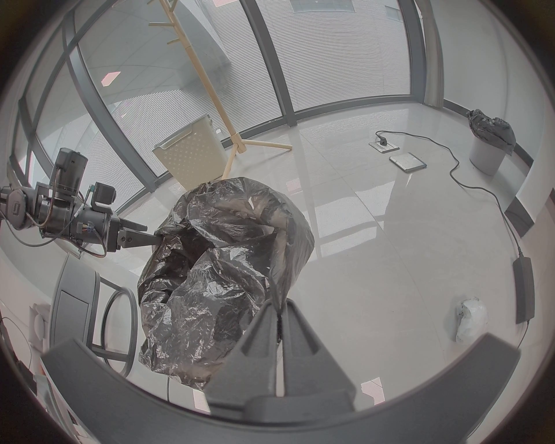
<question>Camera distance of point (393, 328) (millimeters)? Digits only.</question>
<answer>223</answer>
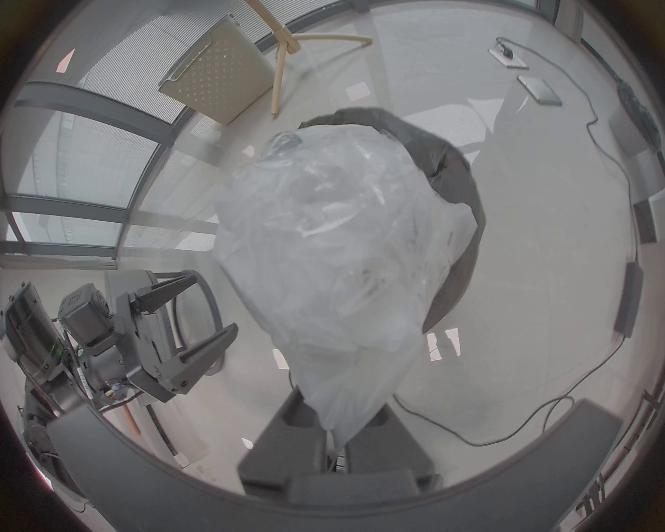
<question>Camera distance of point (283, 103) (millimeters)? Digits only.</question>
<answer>491</answer>
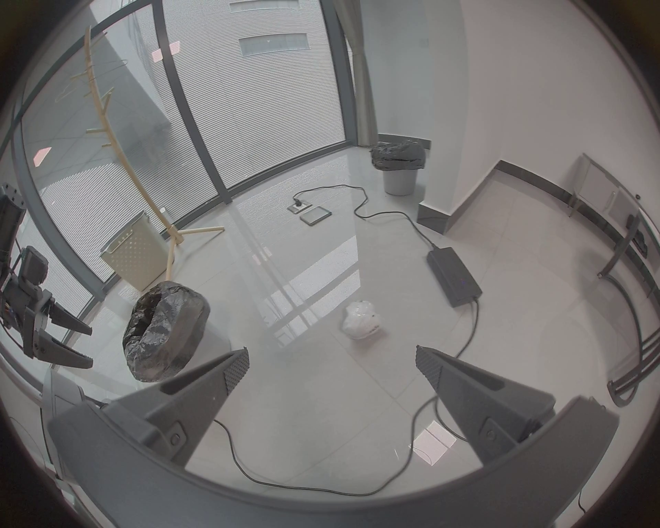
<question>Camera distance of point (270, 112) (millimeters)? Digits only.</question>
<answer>1203</answer>
